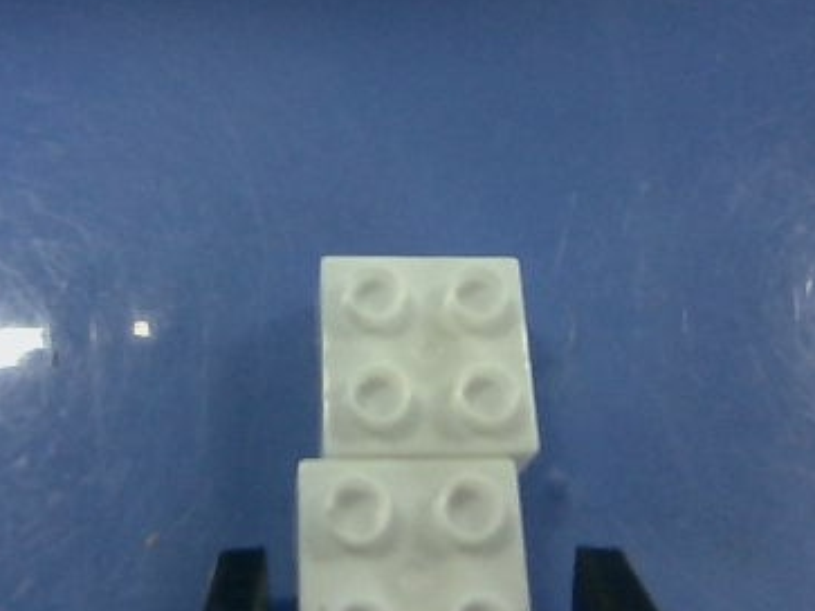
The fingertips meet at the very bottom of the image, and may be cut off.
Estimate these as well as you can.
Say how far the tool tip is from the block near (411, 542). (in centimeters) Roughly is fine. Roughly 2 cm.
